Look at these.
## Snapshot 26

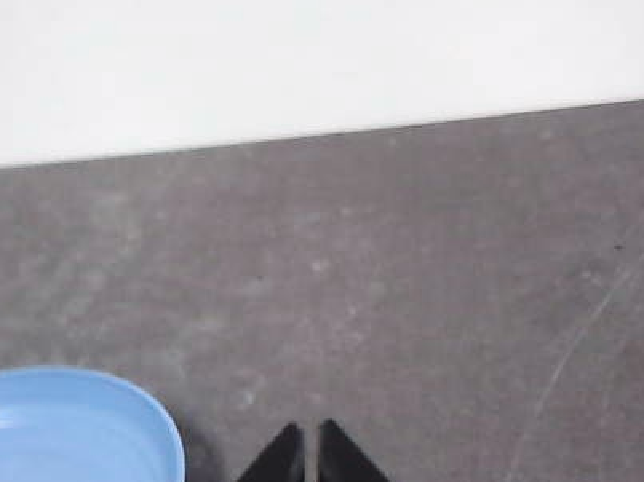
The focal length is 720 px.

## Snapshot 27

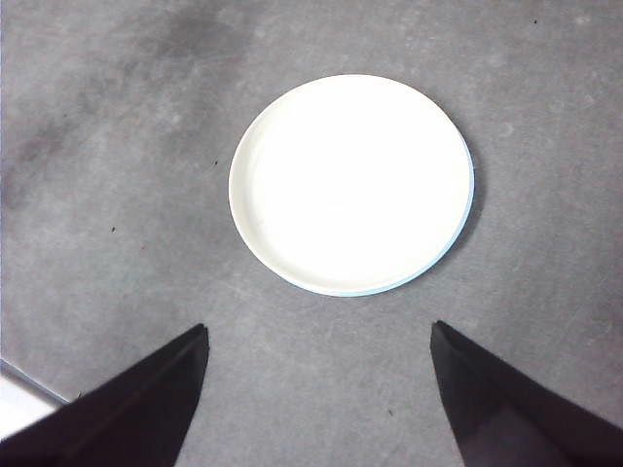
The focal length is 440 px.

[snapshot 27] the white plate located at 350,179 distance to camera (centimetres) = 39.7
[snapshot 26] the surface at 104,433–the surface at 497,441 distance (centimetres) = 17.9
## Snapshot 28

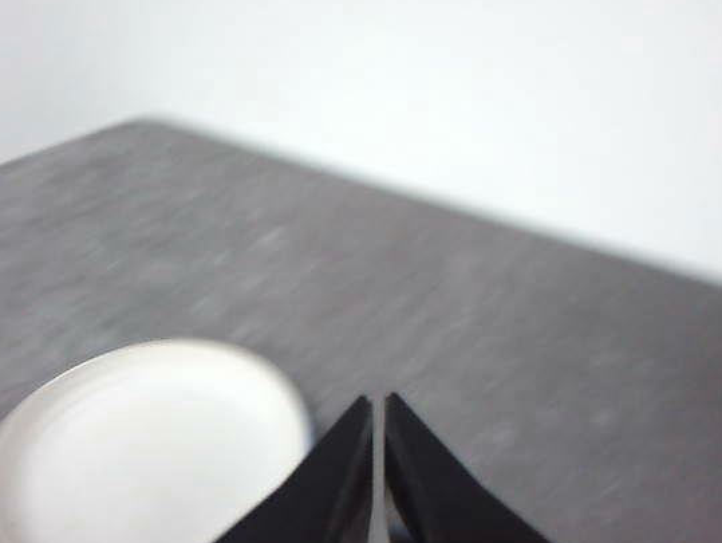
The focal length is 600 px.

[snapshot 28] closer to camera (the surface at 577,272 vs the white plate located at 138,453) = white plate located at 138,453
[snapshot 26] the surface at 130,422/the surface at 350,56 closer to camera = surface at 130,422
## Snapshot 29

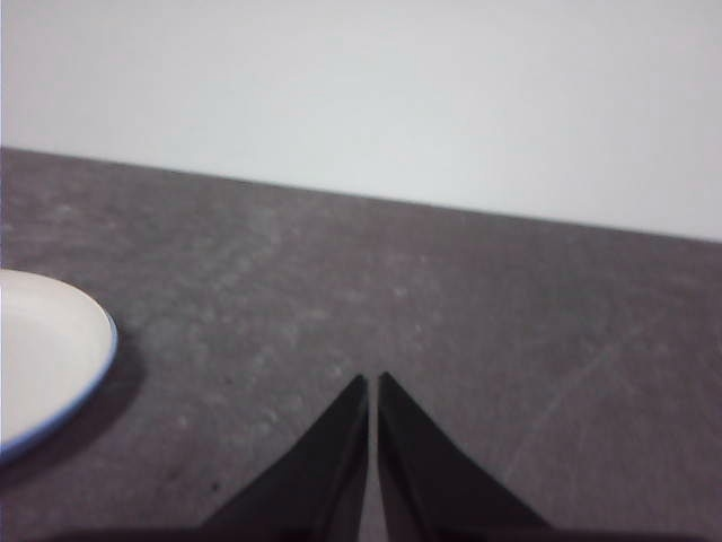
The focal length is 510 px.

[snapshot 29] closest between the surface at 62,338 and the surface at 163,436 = surface at 163,436
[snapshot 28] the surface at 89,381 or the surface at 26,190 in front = surface at 89,381
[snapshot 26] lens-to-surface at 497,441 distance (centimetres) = 31.3
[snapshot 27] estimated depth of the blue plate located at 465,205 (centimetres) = 34.5
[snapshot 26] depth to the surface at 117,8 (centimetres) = 68.1
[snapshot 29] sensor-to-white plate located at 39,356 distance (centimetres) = 33.6
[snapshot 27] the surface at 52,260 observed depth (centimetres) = 44.1
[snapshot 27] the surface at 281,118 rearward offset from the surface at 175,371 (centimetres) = 33.0
